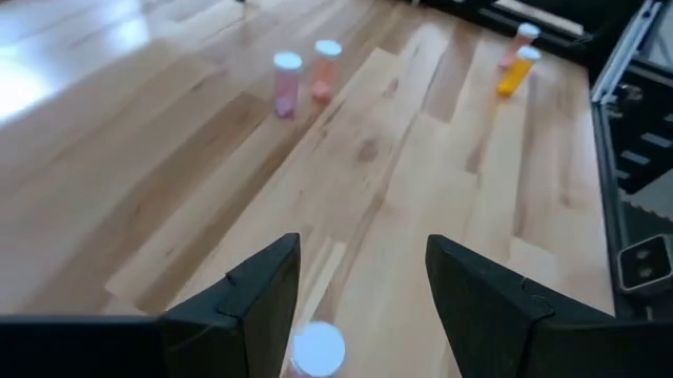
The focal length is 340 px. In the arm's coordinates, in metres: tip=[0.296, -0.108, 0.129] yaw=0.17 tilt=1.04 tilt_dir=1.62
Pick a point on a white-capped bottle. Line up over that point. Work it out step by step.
White-capped bottle: pixel (314, 349)
Spot straight below the gripper: (326, 330)
Offset right in the picture ≈ -0.006 m
Offset up in the picture ≈ -0.009 m
Picture right, in the arm's axes = (cos(yaw), sin(yaw)) = (cos(0.17), sin(0.17)) = (0.986, 0.169)
Picture up, in the arm's axes = (-sin(yaw), cos(yaw)) = (-0.169, 0.986)
Move = offset right × picture right + offset up × picture up = -0.006 × (0.986, 0.169) + (-0.009) × (-0.169, 0.986) = (-0.004, -0.010) m
Goal = tip + move = (0.296, -0.108) + (-0.004, -0.010) = (0.292, -0.118) m
Length of the move = √((-0.004)² + (-0.010)²) = 0.011 m
Lined up before the move (within 0.02 m)? 0.011 < 0.02, so yes
